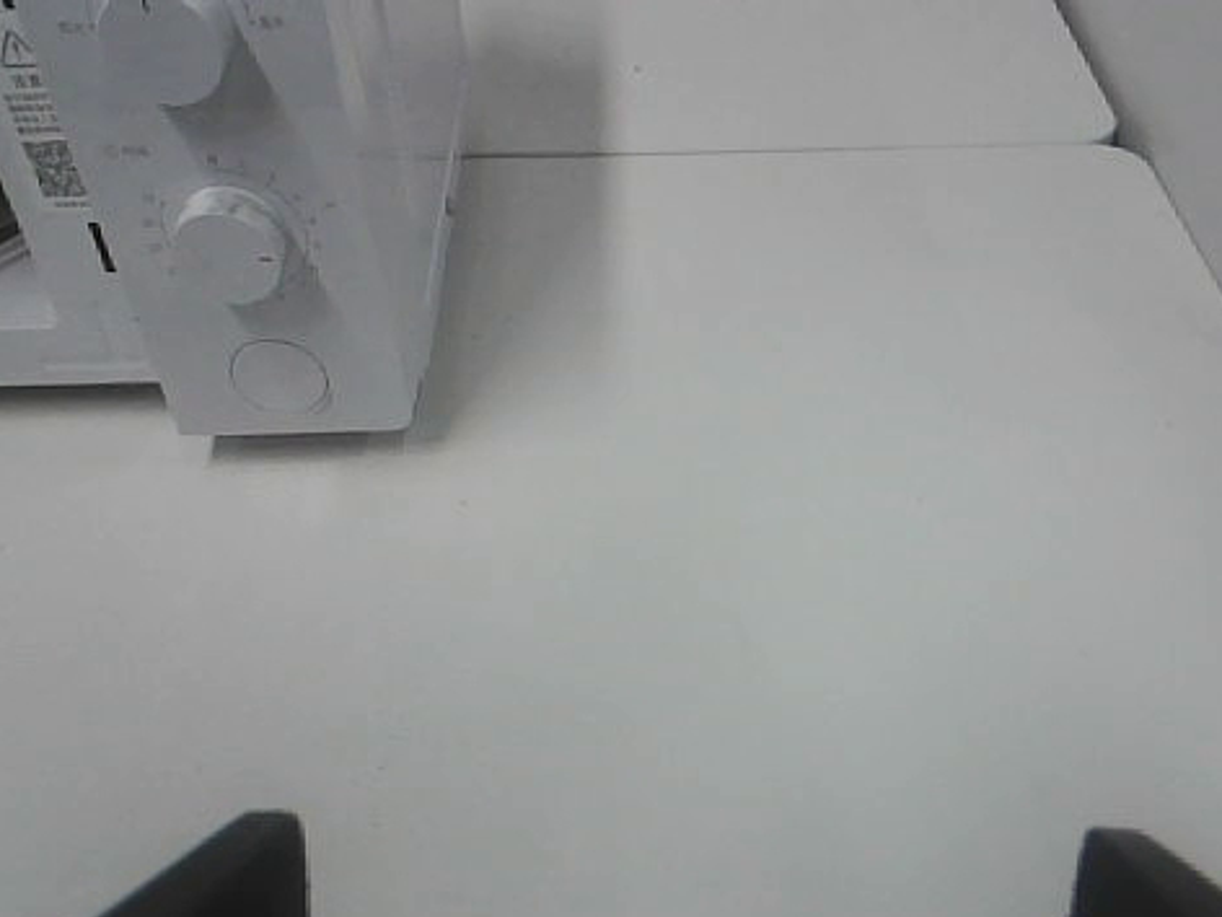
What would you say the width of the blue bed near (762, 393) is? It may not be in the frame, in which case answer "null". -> null
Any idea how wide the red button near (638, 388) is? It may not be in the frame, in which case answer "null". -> null
